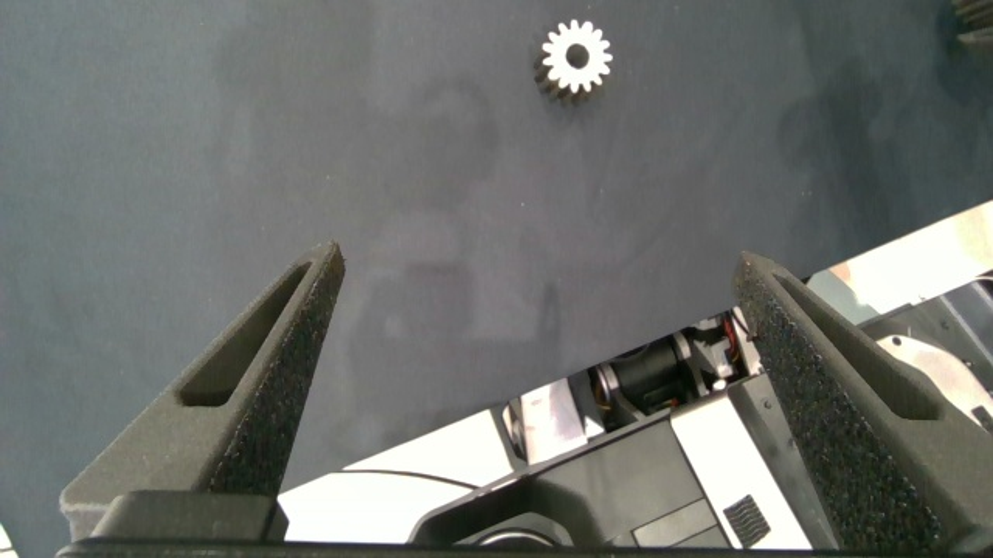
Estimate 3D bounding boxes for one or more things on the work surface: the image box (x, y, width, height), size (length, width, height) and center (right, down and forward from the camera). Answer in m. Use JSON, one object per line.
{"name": "silver metal gear", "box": [537, 20, 76, 79], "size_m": [0.053, 0.040, 0.027], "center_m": [0.047, -0.137, 0.310]}

